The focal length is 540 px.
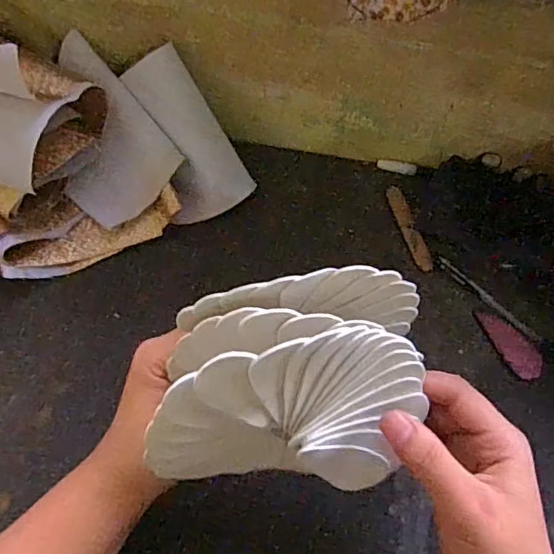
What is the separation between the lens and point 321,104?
1.518ft

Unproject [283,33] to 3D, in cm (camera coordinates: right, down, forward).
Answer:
(0.5, -19.3, 41.7)

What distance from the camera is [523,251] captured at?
447 mm

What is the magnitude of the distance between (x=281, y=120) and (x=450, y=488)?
1.118 feet

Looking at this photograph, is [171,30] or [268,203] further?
[268,203]

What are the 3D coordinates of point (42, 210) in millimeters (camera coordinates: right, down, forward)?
(-194, -56, 456)

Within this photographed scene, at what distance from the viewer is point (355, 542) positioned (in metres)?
0.361

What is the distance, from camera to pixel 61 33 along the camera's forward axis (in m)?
0.452

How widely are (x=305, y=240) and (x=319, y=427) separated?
235mm

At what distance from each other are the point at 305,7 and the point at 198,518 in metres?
0.374

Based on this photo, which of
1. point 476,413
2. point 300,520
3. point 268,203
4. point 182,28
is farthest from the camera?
point 268,203

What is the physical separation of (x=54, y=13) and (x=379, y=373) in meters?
0.394

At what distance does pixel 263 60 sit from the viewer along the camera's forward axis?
43.8cm

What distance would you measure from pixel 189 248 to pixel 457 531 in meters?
0.292

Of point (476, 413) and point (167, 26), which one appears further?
point (167, 26)

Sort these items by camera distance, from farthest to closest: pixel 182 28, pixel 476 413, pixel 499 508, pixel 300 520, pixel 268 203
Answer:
pixel 268 203, pixel 182 28, pixel 300 520, pixel 476 413, pixel 499 508

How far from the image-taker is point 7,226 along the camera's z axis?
0.440 meters

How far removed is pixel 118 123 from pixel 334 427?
1.078 ft

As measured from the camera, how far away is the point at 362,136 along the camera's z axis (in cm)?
48.0

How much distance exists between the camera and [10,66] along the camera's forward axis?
37.2cm

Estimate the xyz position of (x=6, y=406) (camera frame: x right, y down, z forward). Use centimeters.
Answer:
(-19.3, 9.2, 40.0)

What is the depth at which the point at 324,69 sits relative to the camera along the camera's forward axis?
1.437 feet

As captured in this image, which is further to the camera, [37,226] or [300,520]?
[37,226]
